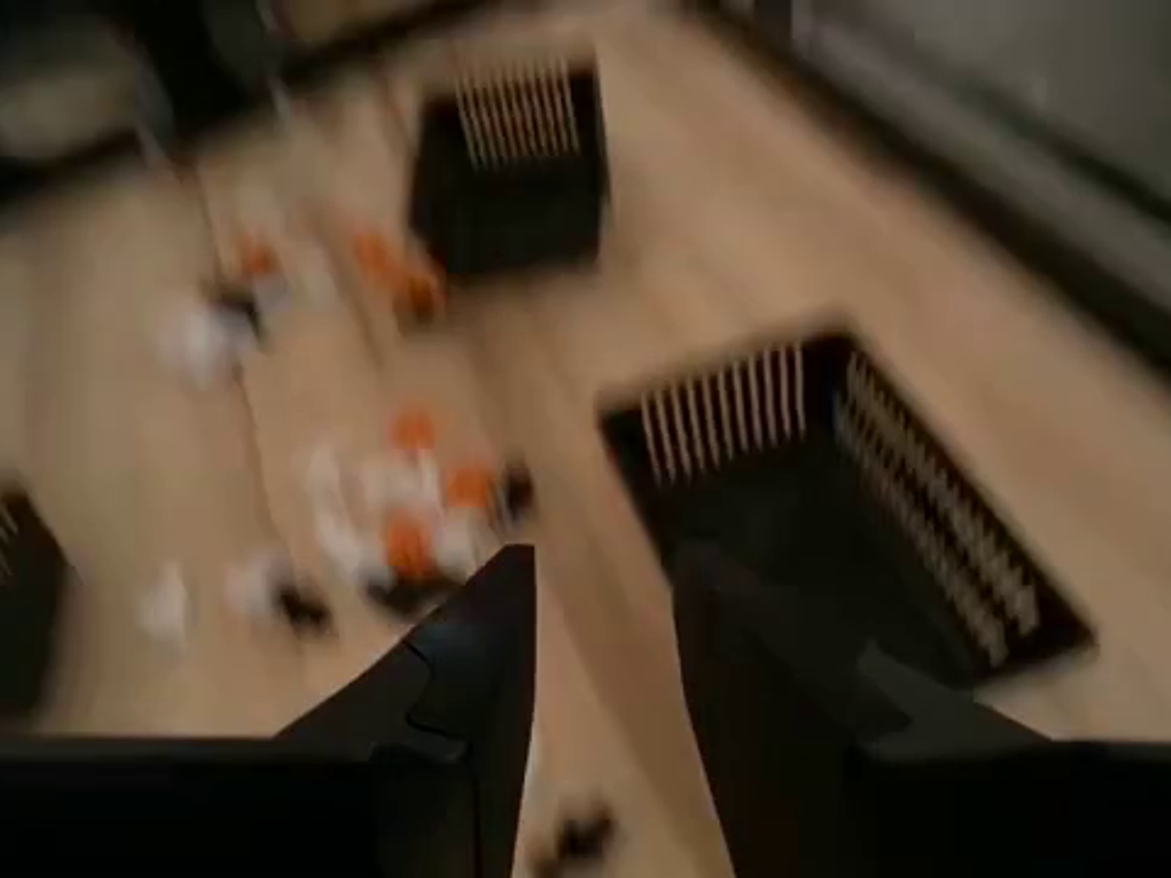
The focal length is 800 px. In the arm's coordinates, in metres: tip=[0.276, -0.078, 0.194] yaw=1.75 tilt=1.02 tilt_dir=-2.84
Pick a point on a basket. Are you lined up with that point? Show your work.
Basket: at (511, 184)
Where the gripper would land if it went straight down: (682, 851)
Error right in the image ≈ -0.066 m
Error up in the image ≈ 0.380 m
Image right, in the arm's axes = (cos(yaw), sin(yaw)) = (cos(1.75), sin(1.75)) = (-0.178, 0.984)
Image up, in the arm's axes = (-sin(yaw), cos(yaw)) = (-0.984, -0.178)
Move = error right × image right + error up × image up = -0.066 × (-0.178, 0.984) + 0.380 × (-0.984, -0.178) = (-0.362, -0.133) m
Goal = tip + move = (0.276, -0.078) + (-0.362, -0.133) = (-0.086, -0.211) m
Distance to move = √((-0.362)² + (-0.133)²) = 0.386 m
Lined up (within 0.02 m)? 0.386 ≥ 0.02, so no
